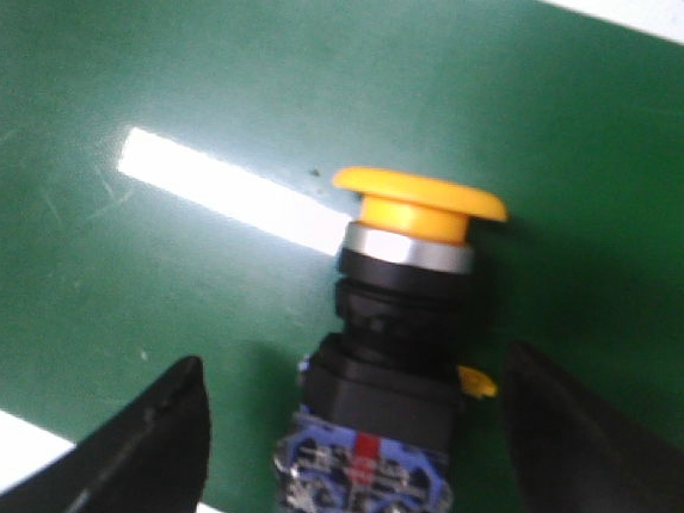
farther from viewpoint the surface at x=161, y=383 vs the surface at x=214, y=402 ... The surface at x=214, y=402.
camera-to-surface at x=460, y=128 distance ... 0.145 m.
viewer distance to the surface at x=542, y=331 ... 0.143 m.
